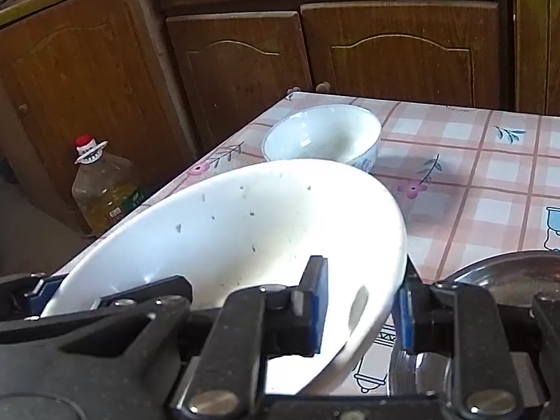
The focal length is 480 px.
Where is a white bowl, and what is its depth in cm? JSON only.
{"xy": [344, 133], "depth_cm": 54.3}
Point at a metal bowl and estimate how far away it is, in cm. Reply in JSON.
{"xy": [521, 275], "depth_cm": 35.8}
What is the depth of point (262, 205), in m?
0.193
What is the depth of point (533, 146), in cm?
53.0
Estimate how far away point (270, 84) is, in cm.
96.9
